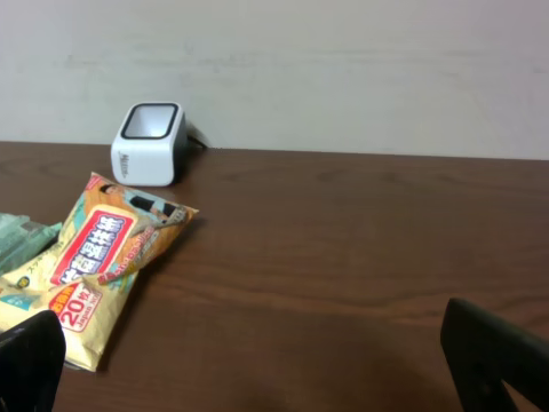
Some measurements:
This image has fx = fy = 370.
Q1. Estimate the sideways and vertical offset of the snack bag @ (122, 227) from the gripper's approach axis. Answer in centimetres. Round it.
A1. left by 11 cm; down by 9 cm

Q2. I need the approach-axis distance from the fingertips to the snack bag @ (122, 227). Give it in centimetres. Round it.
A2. approximately 23 cm

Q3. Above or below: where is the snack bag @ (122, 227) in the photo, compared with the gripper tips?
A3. above

